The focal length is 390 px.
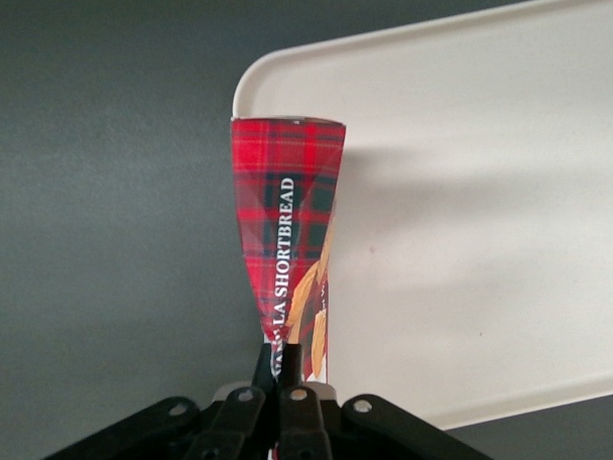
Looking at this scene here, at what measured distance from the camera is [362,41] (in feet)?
0.776

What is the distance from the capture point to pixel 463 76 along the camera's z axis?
0.245m

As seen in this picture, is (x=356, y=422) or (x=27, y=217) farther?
(x=27, y=217)

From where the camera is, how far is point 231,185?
0.250m

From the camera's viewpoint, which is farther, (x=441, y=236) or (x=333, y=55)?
(x=441, y=236)

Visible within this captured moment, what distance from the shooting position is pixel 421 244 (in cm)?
26.1

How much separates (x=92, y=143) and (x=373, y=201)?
180 millimetres

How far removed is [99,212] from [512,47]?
280 millimetres

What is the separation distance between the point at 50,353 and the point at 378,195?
24.4 cm

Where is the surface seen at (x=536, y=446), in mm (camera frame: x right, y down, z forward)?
(174, 163, 290)

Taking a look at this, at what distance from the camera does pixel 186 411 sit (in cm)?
10.7

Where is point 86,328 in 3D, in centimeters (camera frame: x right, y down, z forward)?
(-14.8, 6.6, 26.0)

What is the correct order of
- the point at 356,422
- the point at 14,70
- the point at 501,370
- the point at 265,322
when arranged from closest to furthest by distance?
the point at 356,422
the point at 265,322
the point at 14,70
the point at 501,370

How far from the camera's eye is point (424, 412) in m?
0.281

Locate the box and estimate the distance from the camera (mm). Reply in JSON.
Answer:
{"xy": [286, 227], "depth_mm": 131}

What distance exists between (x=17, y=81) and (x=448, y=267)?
29.4 centimetres

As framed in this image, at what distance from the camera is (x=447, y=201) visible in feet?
0.844

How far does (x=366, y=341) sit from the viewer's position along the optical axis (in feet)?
0.884
